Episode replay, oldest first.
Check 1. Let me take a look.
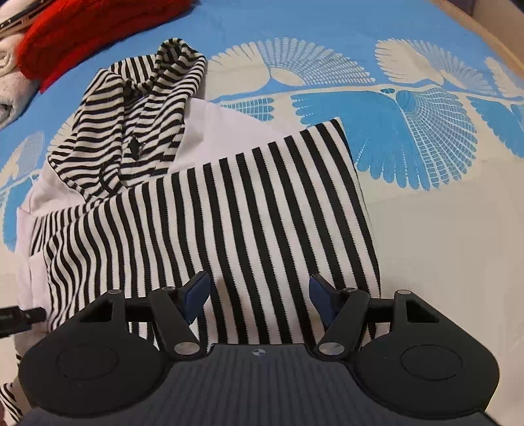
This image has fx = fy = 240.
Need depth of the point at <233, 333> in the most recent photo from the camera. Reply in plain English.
The point at <233, 333> in the most recent photo is at a depth of 17.7 centimeters.

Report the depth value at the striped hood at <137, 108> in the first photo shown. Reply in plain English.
The photo places the striped hood at <137, 108> in the first photo shown at a depth of 29.6 centimeters.

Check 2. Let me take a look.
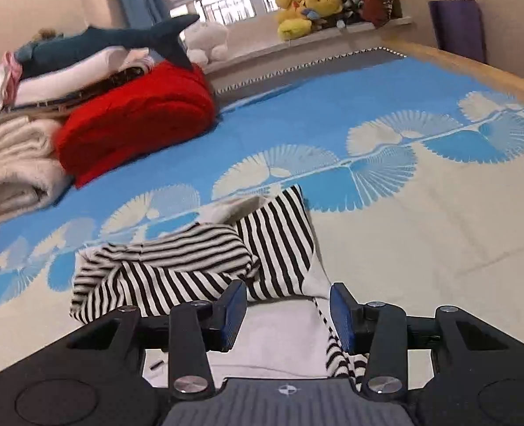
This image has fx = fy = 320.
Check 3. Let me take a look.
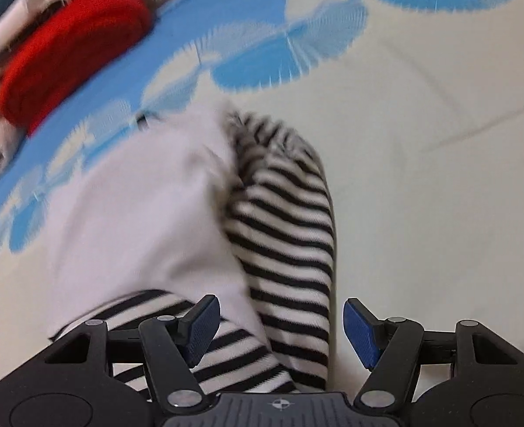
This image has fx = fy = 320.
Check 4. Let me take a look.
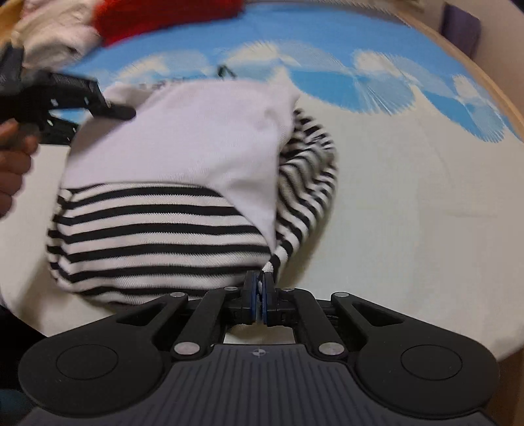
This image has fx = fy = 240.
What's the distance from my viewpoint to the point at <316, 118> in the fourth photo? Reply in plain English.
The distance between the camera and the point at <316, 118> in the fourth photo comes out to 35.4 centimeters.

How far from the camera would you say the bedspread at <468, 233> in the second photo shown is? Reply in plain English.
The bedspread at <468, 233> in the second photo shown sits 38.0 centimeters from the camera.

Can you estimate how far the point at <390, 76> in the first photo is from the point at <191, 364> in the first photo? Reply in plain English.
Between the point at <191, 364> in the first photo and the point at <390, 76> in the first photo, the distance is 39.3 centimeters.

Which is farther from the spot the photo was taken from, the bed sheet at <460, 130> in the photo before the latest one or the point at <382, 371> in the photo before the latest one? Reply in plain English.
Ranking the bed sheet at <460, 130> in the photo before the latest one and the point at <382, 371> in the photo before the latest one by depth, the farther comes out as the bed sheet at <460, 130> in the photo before the latest one.

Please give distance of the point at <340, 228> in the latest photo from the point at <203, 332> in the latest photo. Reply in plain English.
Between the point at <340, 228> in the latest photo and the point at <203, 332> in the latest photo, the distance is 22.4 centimeters.

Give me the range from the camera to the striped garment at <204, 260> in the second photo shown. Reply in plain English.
The distance between the camera and the striped garment at <204, 260> in the second photo shown comes out to 46.1 centimeters.

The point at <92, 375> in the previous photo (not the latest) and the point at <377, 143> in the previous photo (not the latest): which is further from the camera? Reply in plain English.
Of the pair the point at <92, 375> in the previous photo (not the latest) and the point at <377, 143> in the previous photo (not the latest), the one farther out is the point at <377, 143> in the previous photo (not the latest).

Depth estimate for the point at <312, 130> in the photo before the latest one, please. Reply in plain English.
Looking through the camera, the point at <312, 130> in the photo before the latest one is about 32.0 centimeters away.

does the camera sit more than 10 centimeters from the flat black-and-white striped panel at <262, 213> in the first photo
yes

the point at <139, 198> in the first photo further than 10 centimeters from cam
yes

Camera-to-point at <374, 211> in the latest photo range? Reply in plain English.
Measured from the camera, the point at <374, 211> in the latest photo is 26.8 centimeters away.

